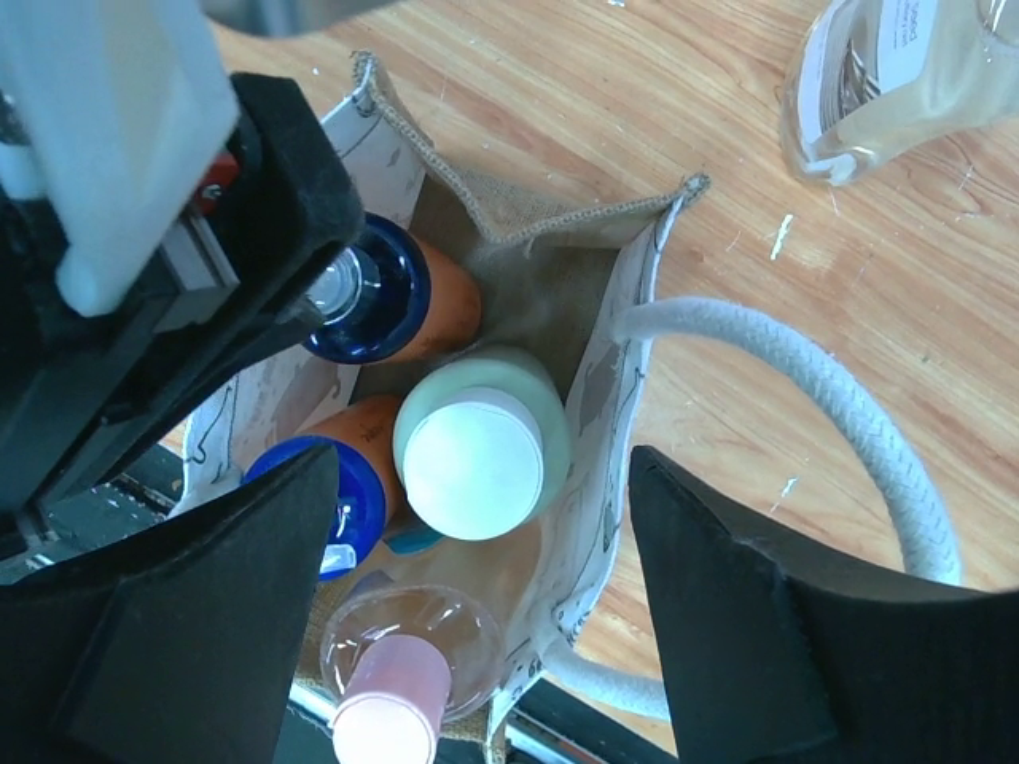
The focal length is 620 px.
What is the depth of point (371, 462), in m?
0.238
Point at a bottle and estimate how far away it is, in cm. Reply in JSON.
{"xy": [889, 75], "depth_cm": 23.4}
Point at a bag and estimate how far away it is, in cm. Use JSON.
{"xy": [564, 271], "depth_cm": 34.6}
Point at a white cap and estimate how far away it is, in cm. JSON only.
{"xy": [472, 454], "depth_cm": 20.3}
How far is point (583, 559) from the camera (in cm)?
22.2
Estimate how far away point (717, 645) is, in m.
0.087
